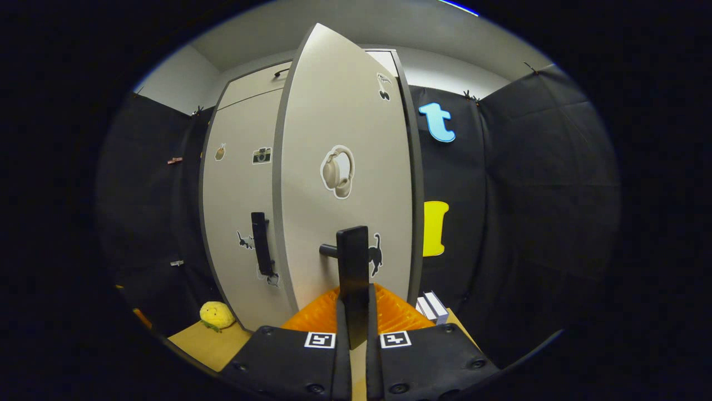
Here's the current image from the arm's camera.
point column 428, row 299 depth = 23 cm
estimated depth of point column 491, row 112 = 32 cm
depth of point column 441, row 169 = 38 cm
